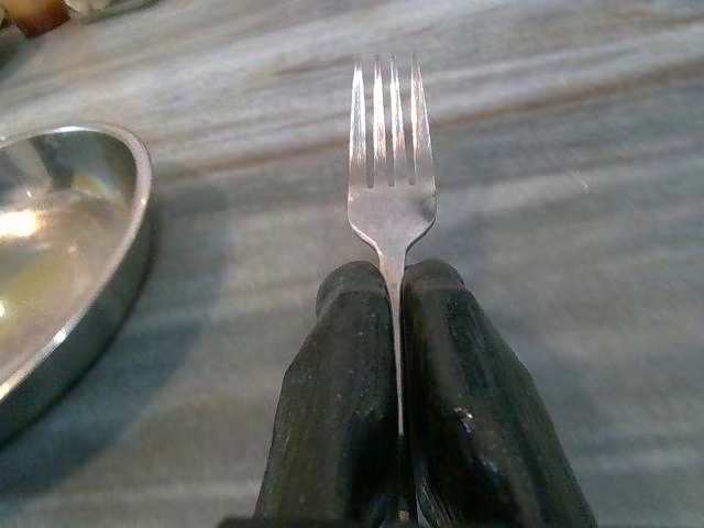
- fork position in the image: (x=391, y=165)
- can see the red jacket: no
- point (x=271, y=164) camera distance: 18.1 centimetres
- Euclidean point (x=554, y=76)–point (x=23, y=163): 21.7 centimetres
